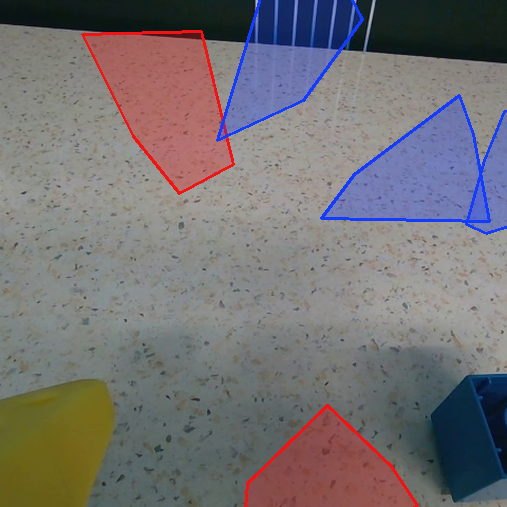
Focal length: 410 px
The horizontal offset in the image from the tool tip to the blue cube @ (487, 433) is 5.3 centimetres to the right.
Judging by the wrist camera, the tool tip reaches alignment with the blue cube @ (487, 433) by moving down.
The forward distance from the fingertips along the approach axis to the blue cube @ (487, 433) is 1.9 centimetres.
